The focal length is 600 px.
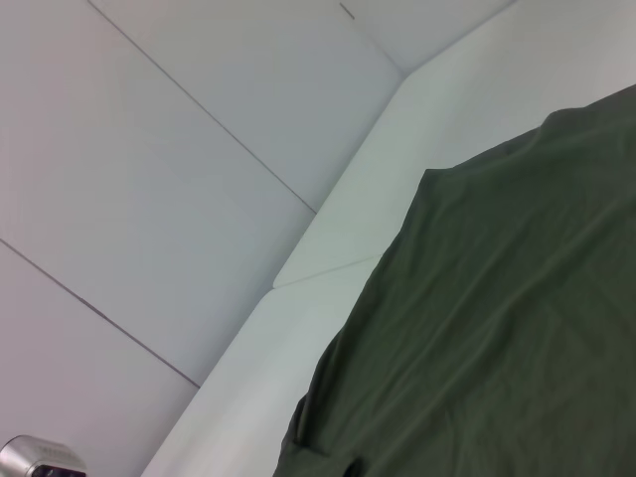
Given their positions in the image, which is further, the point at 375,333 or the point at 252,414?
the point at 252,414

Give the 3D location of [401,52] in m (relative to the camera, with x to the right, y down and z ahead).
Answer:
(0.163, -0.396, 1.259)

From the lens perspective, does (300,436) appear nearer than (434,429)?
No

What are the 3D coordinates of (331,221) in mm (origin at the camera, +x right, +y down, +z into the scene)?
(14, -36, 1031)

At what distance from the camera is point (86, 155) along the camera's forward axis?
0.975 metres

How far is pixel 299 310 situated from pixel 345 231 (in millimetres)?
154

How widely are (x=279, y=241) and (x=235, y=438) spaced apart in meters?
0.463

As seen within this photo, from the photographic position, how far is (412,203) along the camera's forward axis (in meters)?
0.755

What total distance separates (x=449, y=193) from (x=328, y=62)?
0.627 meters

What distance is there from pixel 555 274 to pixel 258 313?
0.615 meters

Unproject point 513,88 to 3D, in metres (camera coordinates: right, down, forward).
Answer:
(0.247, -0.200, 0.790)

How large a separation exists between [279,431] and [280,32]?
808 mm

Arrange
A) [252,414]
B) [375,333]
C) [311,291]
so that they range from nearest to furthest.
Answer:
[375,333] < [252,414] < [311,291]

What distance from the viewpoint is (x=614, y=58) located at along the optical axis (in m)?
0.632

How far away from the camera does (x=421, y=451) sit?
1.453ft

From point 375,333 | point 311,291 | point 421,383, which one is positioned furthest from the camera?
point 311,291

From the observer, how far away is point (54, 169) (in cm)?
94.8

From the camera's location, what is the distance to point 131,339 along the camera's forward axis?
97.2 cm

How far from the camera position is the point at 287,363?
75.8cm

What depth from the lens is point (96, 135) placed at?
0.985 metres

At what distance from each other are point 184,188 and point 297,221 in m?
0.224

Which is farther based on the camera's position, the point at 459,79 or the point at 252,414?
the point at 459,79

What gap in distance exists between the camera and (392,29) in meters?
1.227
